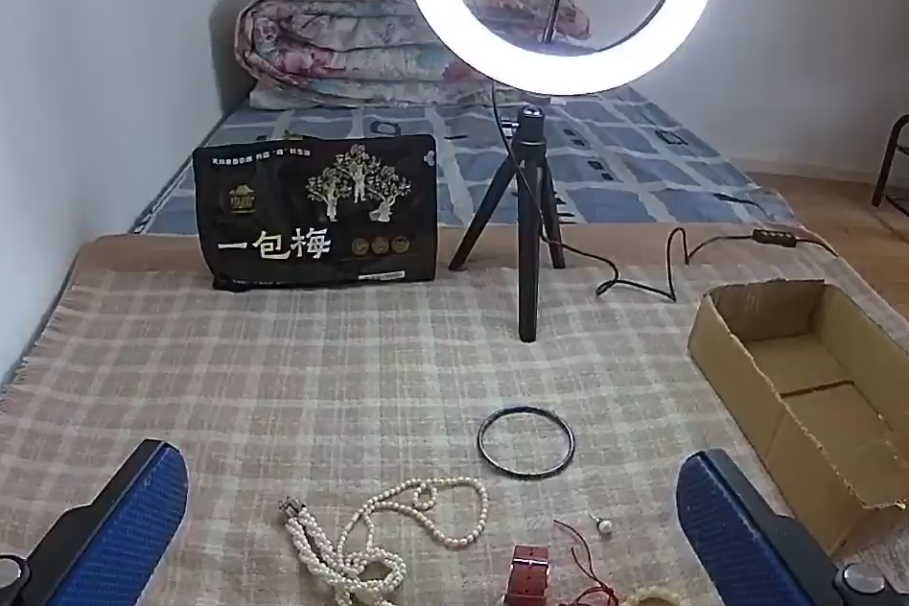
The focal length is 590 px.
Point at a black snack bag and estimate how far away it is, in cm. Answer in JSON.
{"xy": [283, 210], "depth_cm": 55.7}
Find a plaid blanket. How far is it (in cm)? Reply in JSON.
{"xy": [326, 422], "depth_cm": 43.1}
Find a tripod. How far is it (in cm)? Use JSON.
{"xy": [528, 167], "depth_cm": 51.9}
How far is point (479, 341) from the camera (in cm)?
52.4
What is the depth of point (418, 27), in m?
1.146
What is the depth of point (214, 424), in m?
0.421
